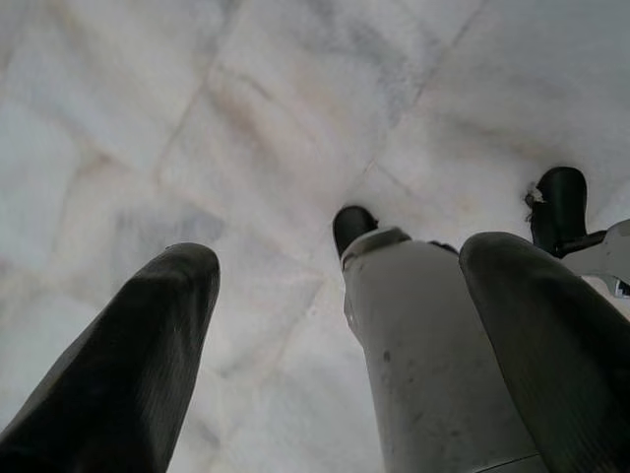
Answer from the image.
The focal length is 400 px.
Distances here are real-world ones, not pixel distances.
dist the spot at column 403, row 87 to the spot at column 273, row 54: 19.1 centimeters
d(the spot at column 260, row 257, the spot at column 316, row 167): 16.5 centimeters
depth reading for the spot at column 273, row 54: 57.3 centimeters
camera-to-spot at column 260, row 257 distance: 62.9 centimeters
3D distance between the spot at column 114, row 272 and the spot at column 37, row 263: 13.1 centimeters
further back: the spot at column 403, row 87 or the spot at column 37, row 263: The spot at column 37, row 263
